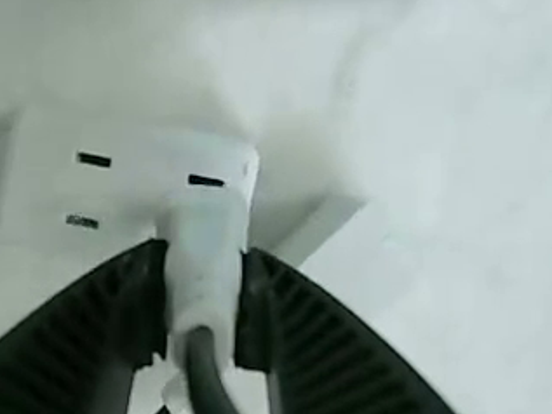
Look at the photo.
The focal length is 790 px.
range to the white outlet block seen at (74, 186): 15.3 cm.
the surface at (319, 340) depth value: 11.1 cm.
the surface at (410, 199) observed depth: 17.5 cm.
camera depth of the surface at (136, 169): 15.3 cm.
